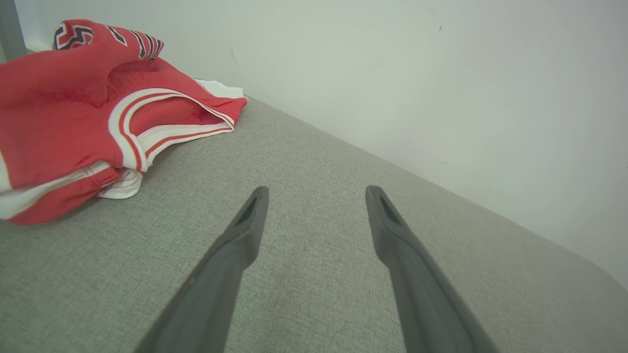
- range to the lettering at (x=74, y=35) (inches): 7.9
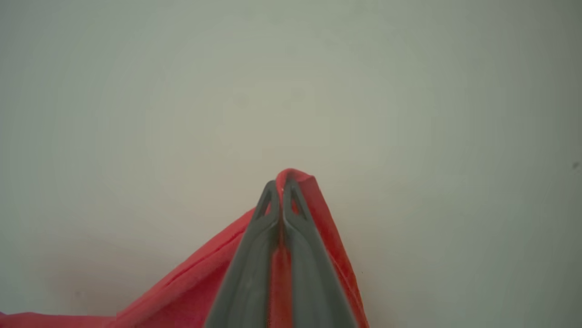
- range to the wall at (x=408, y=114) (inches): 8.3
